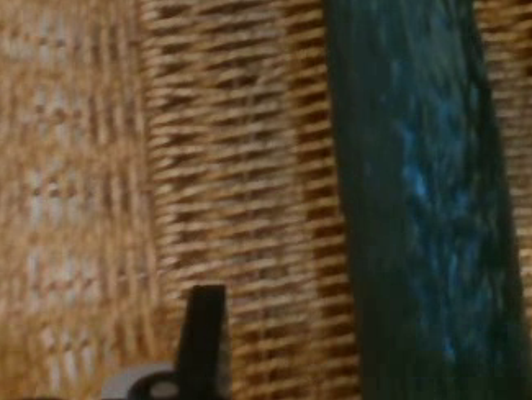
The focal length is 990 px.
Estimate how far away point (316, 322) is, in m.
0.249
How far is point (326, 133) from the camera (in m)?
0.260
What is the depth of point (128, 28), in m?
0.262
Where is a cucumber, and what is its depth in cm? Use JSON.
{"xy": [449, 386], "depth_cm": 20.4}
